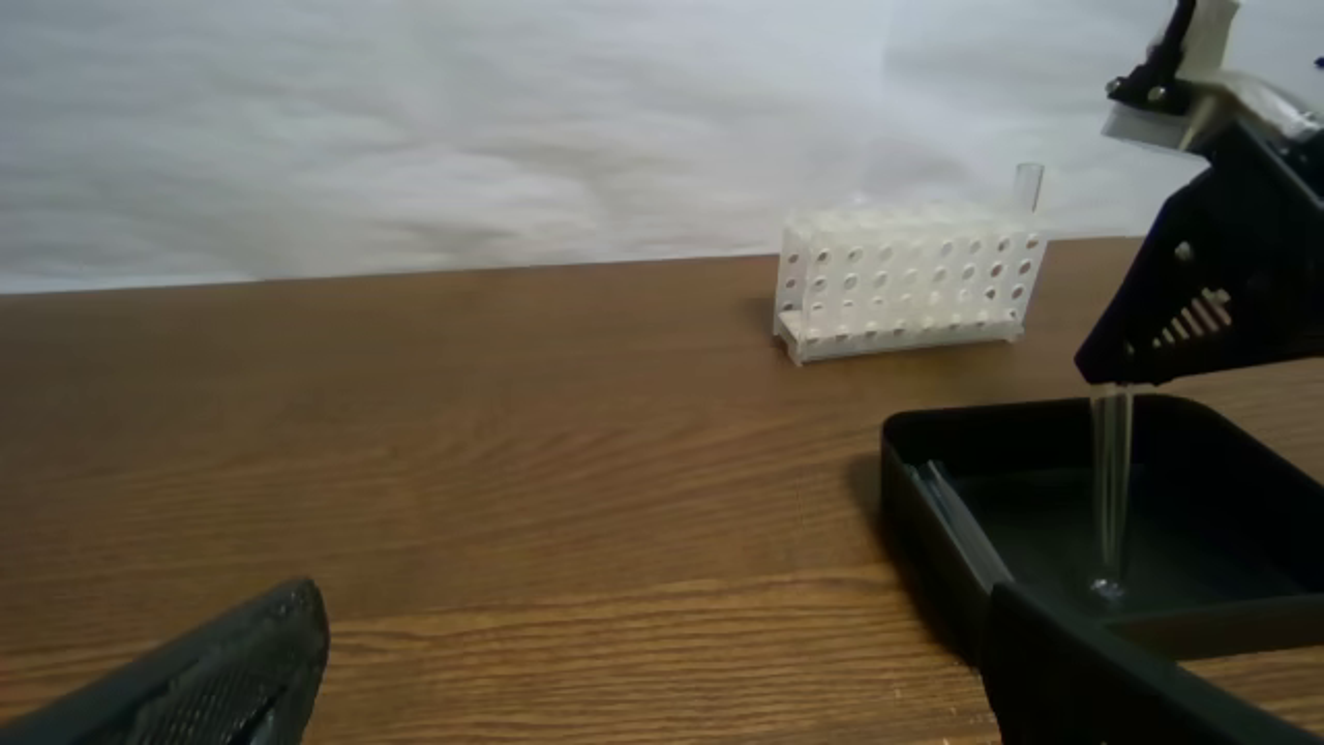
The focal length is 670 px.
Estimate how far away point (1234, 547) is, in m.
0.327
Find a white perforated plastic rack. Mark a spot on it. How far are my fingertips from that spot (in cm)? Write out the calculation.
Where the fingertips would meet: pixel (649, 622), depth: about 9.6 cm
White perforated plastic rack: pixel (898, 278), depth: about 46.3 cm
Forward = object depth - fingertip depth = 46.3 - 9.6 = 36.7 cm
Right of the fingertips: about 17.4 cm
Down from the fingertips: about -10.2 cm
Distance = sqrt(forward^2 + right^2 + down^2) = sqrt(36.7^2 + 17.4^2 + (-10.2)^2) = 41.9 cm
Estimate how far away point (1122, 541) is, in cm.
32.3
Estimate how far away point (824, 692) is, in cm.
26.5
